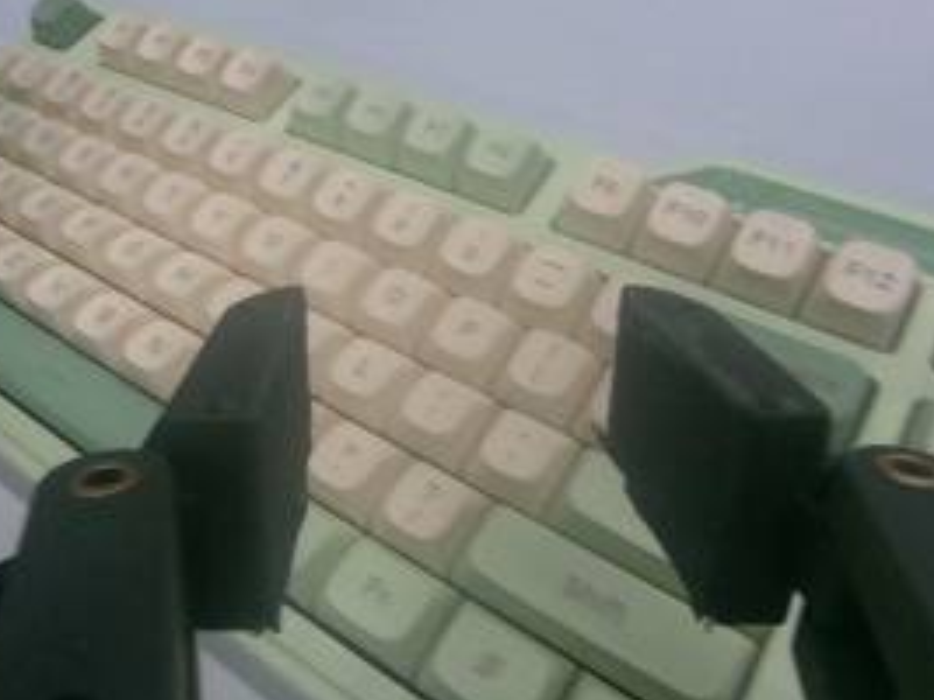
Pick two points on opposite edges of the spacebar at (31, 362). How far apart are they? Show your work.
Physical size ≈ 1.7 cm
Edge pixels: (10, 397), (49, 335)
Size in the image = √((49 − 10)² + (397 − 335)²) = 73 px
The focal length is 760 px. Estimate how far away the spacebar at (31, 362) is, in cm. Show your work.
Depth = focal length × physical size ÷ size in the image = 760 × 1.7 ÷ 73 = 17.7 cm
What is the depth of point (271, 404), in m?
0.08
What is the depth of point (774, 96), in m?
0.24
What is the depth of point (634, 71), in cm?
25.7
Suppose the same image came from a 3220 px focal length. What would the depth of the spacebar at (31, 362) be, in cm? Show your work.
Depth = focal length × physical size ÷ size in the image = 3220 × 1.7 ÷ 73 = 75.0 cm
